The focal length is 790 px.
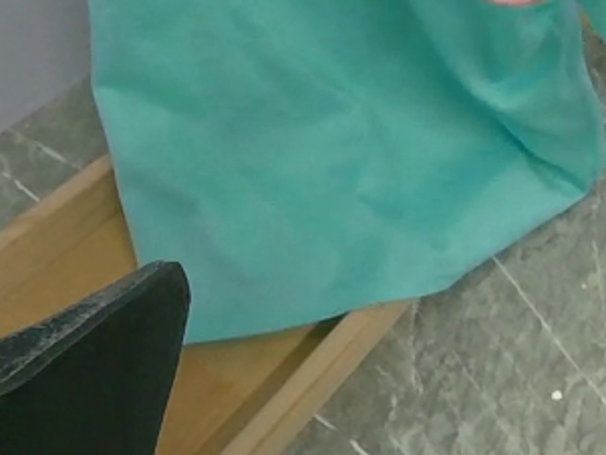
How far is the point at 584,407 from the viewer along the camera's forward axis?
54.2cm

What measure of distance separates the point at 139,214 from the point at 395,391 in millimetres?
216

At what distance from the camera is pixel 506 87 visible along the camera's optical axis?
1.644ft

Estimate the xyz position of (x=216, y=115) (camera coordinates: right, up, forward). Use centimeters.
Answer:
(-5.7, 7.6, 54.3)

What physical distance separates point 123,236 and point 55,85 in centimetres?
17.5

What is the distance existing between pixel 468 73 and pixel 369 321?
17.5cm

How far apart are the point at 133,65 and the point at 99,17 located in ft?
0.121

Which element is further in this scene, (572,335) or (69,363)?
(572,335)

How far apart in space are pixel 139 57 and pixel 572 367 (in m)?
0.370

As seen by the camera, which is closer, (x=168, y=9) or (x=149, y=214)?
(x=168, y=9)

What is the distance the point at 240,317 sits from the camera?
552 mm

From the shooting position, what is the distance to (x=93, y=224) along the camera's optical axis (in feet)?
2.012

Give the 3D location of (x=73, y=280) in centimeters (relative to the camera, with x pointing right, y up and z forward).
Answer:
(-16.2, -3.7, 59.2)

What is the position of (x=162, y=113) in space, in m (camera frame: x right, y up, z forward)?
(-0.093, 0.077, 0.545)

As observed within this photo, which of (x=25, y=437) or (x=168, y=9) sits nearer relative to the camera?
(x=25, y=437)

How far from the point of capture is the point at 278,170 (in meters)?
0.555

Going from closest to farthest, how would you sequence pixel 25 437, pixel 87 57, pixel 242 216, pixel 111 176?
pixel 25 437, pixel 242 216, pixel 111 176, pixel 87 57

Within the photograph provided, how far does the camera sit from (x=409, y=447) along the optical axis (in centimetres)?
52.7

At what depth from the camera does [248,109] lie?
540 millimetres

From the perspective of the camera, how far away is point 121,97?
0.543 metres

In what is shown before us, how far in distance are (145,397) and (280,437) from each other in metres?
0.387

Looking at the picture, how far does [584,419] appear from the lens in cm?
53.6

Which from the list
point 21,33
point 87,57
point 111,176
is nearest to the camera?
point 111,176
